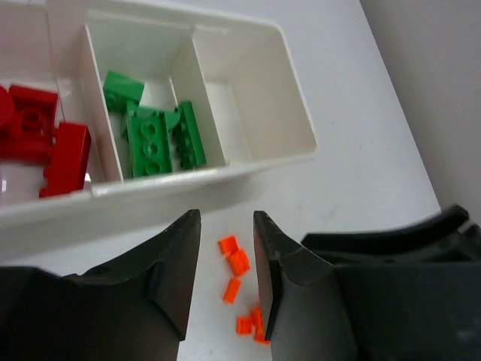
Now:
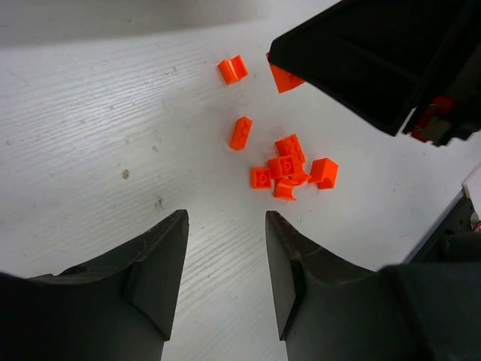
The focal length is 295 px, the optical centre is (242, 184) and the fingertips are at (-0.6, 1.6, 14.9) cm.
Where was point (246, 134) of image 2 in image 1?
[235, 291]
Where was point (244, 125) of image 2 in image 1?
[234, 284]
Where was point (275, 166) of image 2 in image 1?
[256, 317]
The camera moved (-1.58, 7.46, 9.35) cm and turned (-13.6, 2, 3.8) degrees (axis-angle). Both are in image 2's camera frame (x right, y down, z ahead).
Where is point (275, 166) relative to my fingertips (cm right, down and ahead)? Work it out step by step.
In image 1: (256, 317)
Lens distortion: small
With the camera's turn undone = (256, 317) rotated by (13.6, -2, -3.8) degrees = (251, 239)
Shift in y = 239 - 166 = 73 px
Pixels from centre = 239 - 184 = 55 px
Depth = (focal length × move down - pixels from centre × move ahead) / shift = (295 × 7.46 - 55 × 9.35) / 73 = (2200.7 - 514.25) / 73 = 1686.45 / 73 = 23.1 cm
Right of the camera = (x - centre x) × depth / focal length = (275 - 242) × 23.1 / 295 = 2.6 cm
Down from the camera = (y - centre y) × depth / focal length = (166 - 184) × 23.1 / 295 = -1.4 cm
Offset = (right, down, depth) - fingertips = (2.6, -1.4, 23.1) - (-0.6, 1.6, 14.9) = (3.2, -3.0, 8.2) cm
Would closing now pinch that exact spot? no
